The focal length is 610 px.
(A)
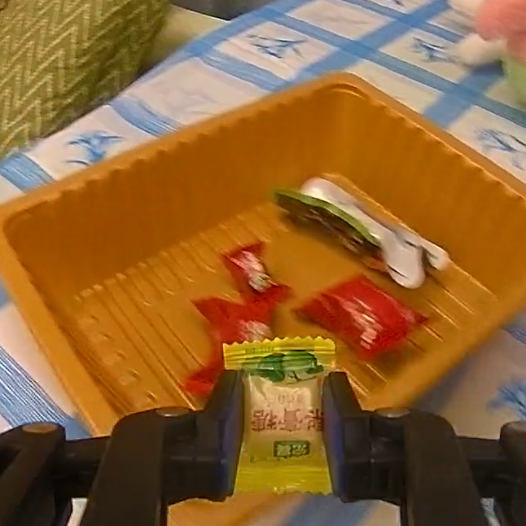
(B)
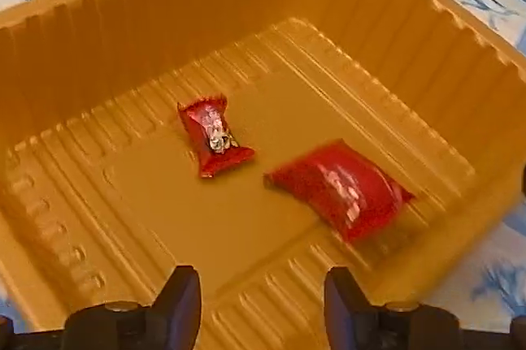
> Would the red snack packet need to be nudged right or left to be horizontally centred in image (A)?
left
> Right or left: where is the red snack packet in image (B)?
right
